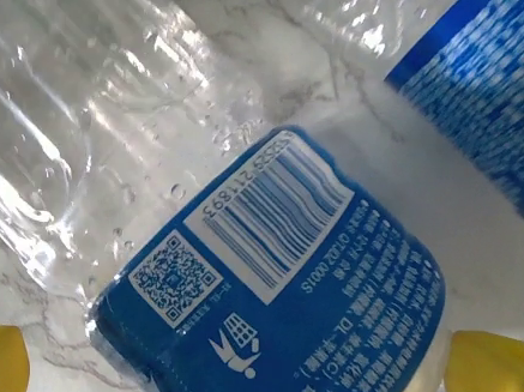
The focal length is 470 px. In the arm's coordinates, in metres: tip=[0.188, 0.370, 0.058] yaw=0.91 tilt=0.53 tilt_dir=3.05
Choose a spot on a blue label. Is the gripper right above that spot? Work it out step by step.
Blue label: pixel (512, 74)
Going straight down, the gripper lands at: (285, 297)
Error right in the image ~ 0.047 m
Error up in the image ~ 0.050 m
Image right, in the arm's axes = (cos(yaw), sin(yaw)) = (cos(0.91), sin(0.91)) = (0.614, 0.790)
Image up, in the arm's axes = (-sin(yaw), cos(yaw)) = (-0.790, 0.614)
Move = error right * image right + error up * image up = 0.047 * (0.614, 0.790) + 0.050 * (-0.790, 0.614) = (-0.011, 0.068) m
Target = tip + move = (0.188, 0.370) + (-0.011, 0.068) = (0.177, 0.438) m
Length of the move = sqrt((-0.011)**2 + 0.068**2) = 0.069 m
Lined up (within 0.02 m)? 0.069 >= 0.02, so no
